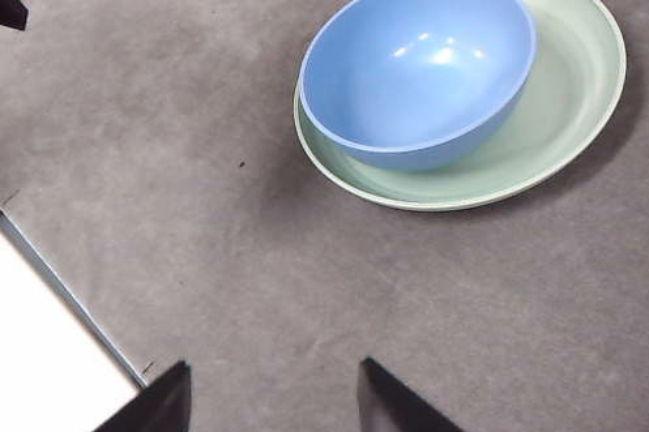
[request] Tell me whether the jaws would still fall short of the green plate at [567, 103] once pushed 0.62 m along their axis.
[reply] nope
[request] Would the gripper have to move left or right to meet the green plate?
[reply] right
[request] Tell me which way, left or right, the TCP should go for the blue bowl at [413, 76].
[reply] right
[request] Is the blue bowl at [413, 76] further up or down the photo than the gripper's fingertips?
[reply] up
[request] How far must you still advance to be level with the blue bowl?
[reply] ~0.311 m
